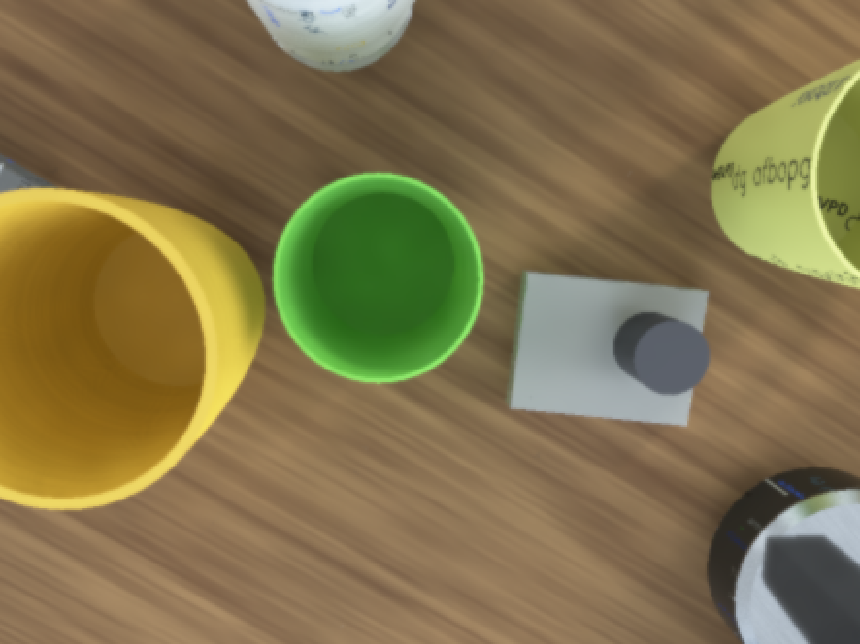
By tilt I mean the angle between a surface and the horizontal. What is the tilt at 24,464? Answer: about 90 deg
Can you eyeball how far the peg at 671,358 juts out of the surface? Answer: about 0.026 meters
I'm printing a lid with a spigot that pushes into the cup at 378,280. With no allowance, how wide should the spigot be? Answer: about 0.059 meters
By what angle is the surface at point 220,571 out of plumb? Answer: about 90 deg
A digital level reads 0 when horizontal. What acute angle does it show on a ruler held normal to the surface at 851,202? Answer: about 89 deg
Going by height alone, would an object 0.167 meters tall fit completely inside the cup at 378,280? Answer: no
